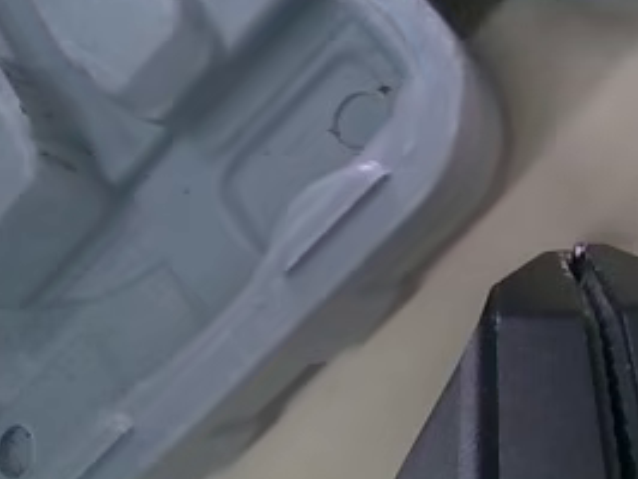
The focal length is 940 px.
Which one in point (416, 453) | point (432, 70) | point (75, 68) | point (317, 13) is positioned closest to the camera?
point (416, 453)

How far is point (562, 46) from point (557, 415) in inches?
2.35

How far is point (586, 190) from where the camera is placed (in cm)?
10.9

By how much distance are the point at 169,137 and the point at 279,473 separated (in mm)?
46

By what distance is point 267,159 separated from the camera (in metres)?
0.124

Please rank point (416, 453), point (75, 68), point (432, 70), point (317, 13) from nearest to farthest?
point (416, 453) < point (432, 70) < point (317, 13) < point (75, 68)

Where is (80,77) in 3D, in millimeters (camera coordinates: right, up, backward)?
(-32, 23, -139)

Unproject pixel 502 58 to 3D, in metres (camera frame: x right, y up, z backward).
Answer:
(0.023, 0.023, -0.117)

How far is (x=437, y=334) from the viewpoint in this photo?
11.8cm

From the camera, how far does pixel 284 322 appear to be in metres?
0.101

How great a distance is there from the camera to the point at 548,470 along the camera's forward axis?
6.3 cm

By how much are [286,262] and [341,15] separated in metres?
0.035

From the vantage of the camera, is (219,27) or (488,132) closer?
(488,132)

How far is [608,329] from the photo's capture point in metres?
0.078

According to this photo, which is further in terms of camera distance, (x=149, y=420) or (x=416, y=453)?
(x=149, y=420)

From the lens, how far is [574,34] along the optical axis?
0.112 metres

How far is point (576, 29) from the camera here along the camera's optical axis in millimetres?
112

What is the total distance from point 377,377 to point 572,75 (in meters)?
0.045

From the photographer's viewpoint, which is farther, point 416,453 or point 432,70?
point 432,70

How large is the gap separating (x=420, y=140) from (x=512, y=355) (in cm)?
2.9

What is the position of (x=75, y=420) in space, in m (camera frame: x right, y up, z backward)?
(-0.033, -0.025, -0.140)

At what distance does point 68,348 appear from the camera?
141 millimetres

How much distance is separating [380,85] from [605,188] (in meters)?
0.030
